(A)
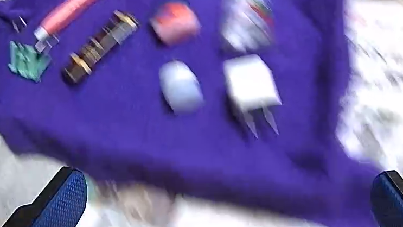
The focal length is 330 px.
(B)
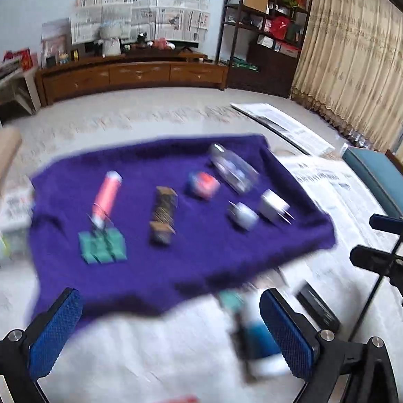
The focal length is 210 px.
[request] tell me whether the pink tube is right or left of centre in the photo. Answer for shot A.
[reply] Left.
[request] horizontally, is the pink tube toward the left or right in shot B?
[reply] Left.
